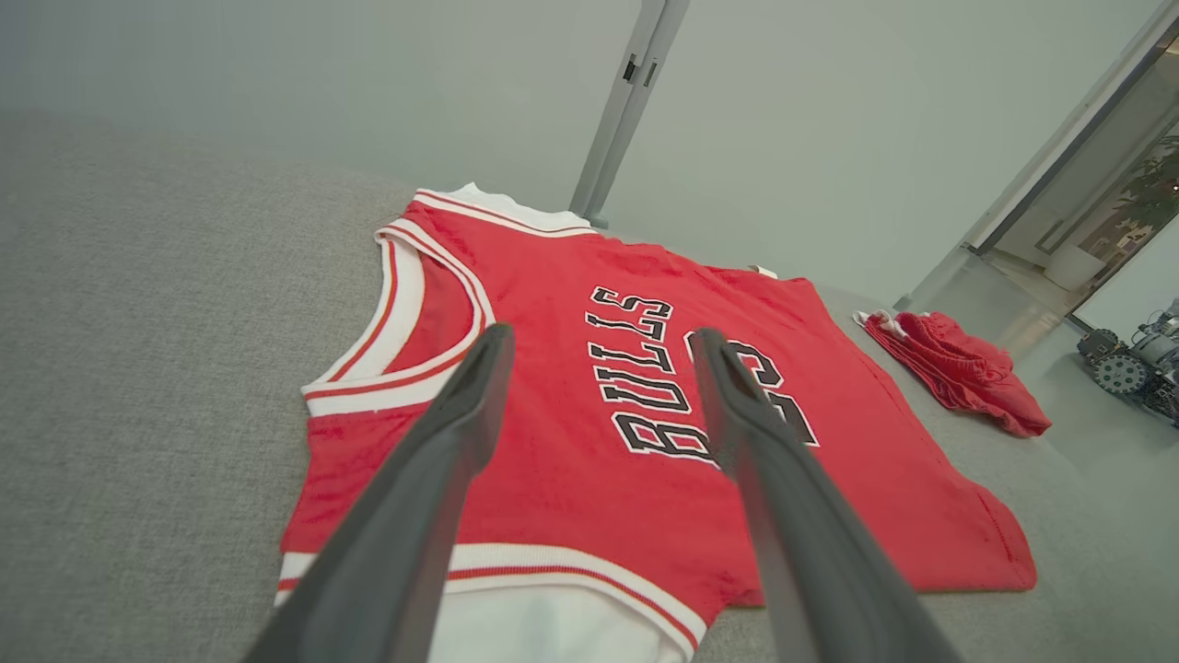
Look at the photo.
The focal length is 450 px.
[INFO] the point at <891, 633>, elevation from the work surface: 143 mm
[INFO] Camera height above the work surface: 185 mm
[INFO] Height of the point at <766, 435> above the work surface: 138 mm
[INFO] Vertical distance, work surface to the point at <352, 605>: 117 mm
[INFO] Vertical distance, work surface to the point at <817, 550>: 139 mm
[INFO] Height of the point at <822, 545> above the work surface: 140 mm
